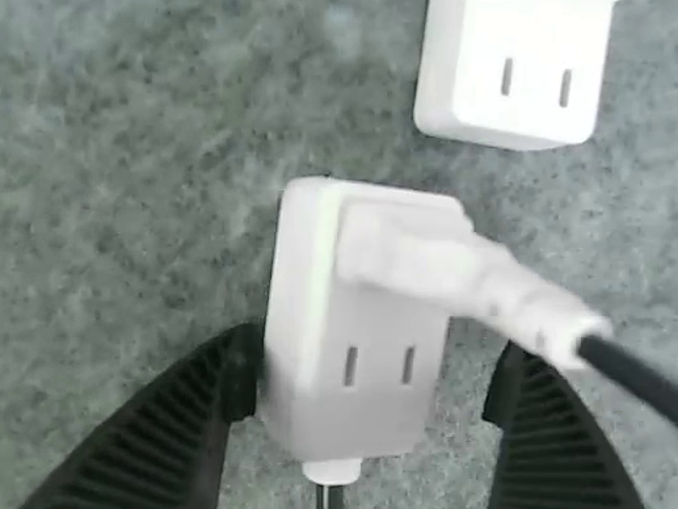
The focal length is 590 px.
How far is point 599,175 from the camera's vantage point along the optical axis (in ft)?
0.461

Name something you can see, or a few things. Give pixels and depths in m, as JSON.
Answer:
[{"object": "white plug", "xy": [415, 255], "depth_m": 0.100}, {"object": "white outlet socket", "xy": [341, 373], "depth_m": 0.114}]

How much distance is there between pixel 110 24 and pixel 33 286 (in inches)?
2.04

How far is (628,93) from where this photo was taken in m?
0.139

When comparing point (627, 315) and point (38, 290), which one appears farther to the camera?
point (627, 315)

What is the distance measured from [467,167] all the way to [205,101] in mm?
58

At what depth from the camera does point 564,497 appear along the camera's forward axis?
86 millimetres

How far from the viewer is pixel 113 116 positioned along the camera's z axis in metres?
0.111

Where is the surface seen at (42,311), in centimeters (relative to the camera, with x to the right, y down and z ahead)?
(-5.8, 1.1, 11.3)

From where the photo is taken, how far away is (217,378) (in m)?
0.107

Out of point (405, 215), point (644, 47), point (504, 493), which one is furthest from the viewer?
point (644, 47)

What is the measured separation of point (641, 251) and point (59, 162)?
0.429 feet

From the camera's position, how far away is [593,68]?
115mm

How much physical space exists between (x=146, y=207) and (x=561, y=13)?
8.6 centimetres

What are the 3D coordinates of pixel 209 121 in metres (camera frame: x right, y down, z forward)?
(-0.026, -0.026, 0.116)

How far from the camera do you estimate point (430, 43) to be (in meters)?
0.120

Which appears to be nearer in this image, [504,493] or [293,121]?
[504,493]

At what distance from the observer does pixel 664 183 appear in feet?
0.476
